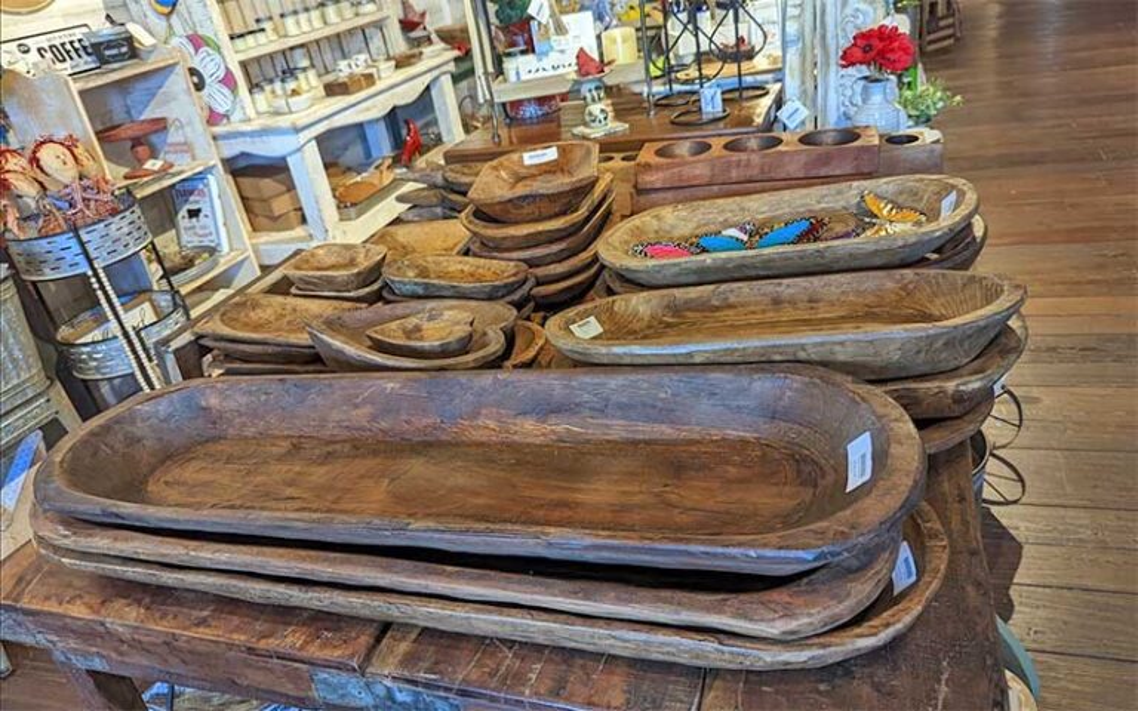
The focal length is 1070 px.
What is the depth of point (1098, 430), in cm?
205.2
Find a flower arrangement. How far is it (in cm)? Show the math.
Location: (880, 51)
Opposite edges: (842, 52), (914, 49)
Size in the image = √((914 − 842)² + (52 − 49)²) = 72 px
Physical size ≈ 14.8 cm
Distance = focal length × physical size / size in the image = 1070 × 14.8 / 72 = 219.9 cm
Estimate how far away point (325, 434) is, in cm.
145.9
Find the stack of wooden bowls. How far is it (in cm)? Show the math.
Location: (522, 502)
Opposite edges: (40, 473), (937, 525)
Size in the image = √((937 − 40)² + (525 − 473)²) = 899 px
Physical size ≈ 106.5 cm
Distance = focal length × physical size / size in the image = 1070 × 106.5 / 899 = 126.8 cm
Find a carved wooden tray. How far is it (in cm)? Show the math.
Location: (574, 630)
Opposite edges: (40, 548), (907, 622)
Size in the image = √((907 − 40)² + (622 − 548)²) = 870 px
Physical size ≈ 91.8 cm
Distance = focal length × physical size / size in the image = 1070 × 91.8 / 870 = 112.9 cm
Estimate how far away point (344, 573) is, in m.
1.177
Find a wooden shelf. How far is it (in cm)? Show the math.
Location: (310, 36)
Opposite edges: (237, 58), (387, 14)
Size in the image = √((387 − 237)² + (58 − 14)²) = 156 px
Physical size ≈ 43.0 cm
Distance = focal length × physical size / size in the image = 1070 × 43.0 / 156 = 294.9 cm
